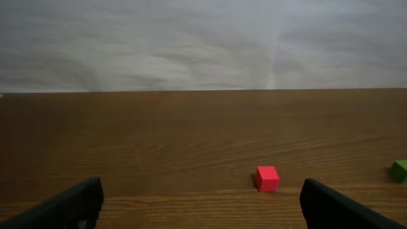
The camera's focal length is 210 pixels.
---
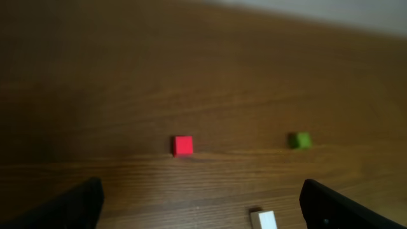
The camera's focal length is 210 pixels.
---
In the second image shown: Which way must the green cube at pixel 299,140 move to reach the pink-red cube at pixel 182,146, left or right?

Left.

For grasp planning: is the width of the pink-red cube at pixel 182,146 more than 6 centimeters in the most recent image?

No.

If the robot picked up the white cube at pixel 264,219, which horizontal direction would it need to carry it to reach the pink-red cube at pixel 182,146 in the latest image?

Left.

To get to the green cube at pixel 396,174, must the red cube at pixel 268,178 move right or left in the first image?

Right.

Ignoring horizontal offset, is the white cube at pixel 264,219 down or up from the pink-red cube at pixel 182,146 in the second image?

Down.

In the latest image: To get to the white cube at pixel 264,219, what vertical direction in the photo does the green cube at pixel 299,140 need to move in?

Down.

